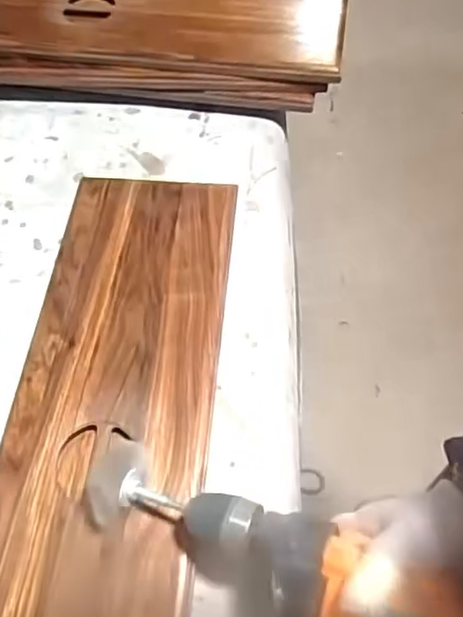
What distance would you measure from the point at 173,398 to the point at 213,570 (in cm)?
14.5

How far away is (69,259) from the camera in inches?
23.86

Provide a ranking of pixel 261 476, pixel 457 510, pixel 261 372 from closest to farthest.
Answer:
pixel 457 510, pixel 261 476, pixel 261 372

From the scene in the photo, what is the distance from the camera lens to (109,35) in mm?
709

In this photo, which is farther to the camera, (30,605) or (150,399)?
(150,399)

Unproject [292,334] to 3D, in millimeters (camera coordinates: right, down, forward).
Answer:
(60, 25, 607)

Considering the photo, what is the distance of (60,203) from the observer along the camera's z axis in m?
0.668

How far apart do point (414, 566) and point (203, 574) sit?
0.174 m

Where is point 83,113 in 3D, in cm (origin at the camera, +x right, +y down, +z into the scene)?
(-18.7, -24.6, 72.6)

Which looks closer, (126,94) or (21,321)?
(21,321)

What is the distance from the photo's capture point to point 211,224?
2.061 feet

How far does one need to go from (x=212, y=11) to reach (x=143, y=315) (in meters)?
0.411

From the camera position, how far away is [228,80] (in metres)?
0.701

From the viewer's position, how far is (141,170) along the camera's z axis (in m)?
0.686

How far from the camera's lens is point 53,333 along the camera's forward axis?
563 mm

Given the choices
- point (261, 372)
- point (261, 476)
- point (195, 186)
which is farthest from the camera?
point (195, 186)

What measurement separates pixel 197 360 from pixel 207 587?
191mm

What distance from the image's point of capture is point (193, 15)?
2.375 ft

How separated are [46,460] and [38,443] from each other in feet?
0.059

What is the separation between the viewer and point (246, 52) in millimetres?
691

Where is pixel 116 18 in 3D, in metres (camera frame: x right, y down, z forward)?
(-0.145, -0.366, 0.725)
